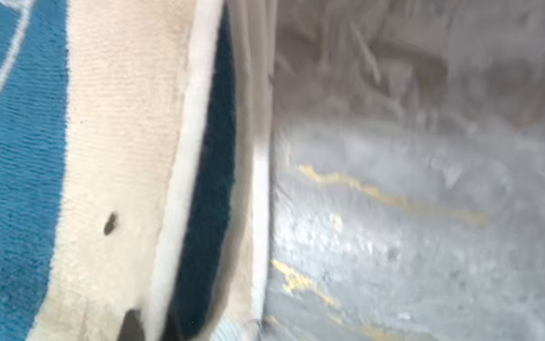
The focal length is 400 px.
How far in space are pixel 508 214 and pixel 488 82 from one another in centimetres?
4.3

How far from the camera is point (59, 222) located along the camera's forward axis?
4.48 inches

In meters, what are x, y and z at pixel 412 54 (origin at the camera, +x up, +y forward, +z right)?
(0.039, 0.156, 0.046)

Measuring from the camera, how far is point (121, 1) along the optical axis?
0.334 ft

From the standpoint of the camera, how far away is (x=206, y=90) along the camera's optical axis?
8.7cm

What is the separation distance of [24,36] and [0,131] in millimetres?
33

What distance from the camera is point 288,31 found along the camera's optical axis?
0.16 meters

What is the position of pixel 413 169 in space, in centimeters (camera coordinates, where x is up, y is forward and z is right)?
(0.2, 16.8, 4.7)

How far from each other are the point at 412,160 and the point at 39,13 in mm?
141

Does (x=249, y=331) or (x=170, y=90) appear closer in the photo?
(x=170, y=90)

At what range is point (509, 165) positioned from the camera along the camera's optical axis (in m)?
0.16

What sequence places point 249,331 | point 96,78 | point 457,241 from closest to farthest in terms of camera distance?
point 96,78 → point 457,241 → point 249,331

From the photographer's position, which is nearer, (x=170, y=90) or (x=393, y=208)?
(x=170, y=90)

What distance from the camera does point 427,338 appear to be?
0.19 meters

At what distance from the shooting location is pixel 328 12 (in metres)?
0.15

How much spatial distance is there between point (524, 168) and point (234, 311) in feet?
0.40

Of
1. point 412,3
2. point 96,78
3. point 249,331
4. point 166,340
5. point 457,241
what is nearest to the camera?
point 166,340

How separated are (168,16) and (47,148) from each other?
5.7 cm

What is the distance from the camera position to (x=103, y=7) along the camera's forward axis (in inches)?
4.11

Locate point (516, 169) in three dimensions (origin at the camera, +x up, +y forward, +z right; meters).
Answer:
(0.003, 0.163, 0.075)

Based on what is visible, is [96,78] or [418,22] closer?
[96,78]

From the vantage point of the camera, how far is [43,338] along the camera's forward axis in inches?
4.15

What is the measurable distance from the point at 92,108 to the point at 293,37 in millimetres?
84
